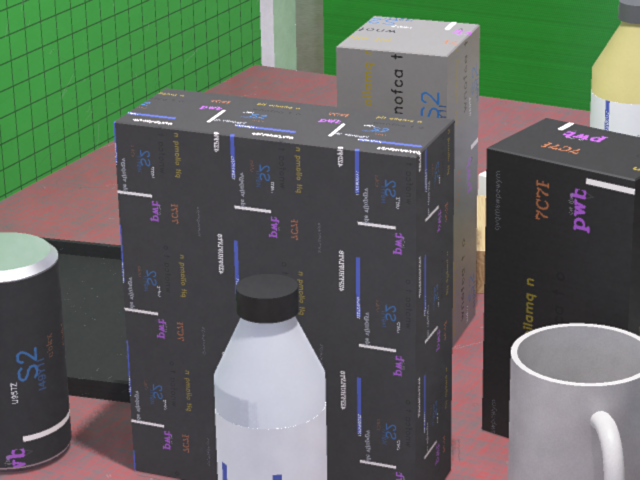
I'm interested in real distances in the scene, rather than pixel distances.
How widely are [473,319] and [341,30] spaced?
2266 millimetres

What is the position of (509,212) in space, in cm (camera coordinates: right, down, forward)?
(10.4, -1.5, 104.7)

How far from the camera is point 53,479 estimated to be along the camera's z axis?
1063 millimetres

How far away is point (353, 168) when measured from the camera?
3.115 feet

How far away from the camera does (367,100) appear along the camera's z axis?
115.1 cm

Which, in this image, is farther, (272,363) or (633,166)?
(633,166)

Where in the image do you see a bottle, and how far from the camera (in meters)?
(270,390), 0.909 meters

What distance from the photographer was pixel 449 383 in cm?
103.9

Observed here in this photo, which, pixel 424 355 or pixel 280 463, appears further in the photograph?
pixel 424 355

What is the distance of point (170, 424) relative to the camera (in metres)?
1.049

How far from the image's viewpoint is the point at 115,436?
1109mm

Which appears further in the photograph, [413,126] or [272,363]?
[413,126]

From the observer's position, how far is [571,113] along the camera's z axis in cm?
164.6

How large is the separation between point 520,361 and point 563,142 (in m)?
0.146

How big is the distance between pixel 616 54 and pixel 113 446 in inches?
19.14

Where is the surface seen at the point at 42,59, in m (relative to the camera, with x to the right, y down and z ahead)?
(-0.217, -0.141, 1.489)

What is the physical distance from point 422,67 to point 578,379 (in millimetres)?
225

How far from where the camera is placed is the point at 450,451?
3.471 feet
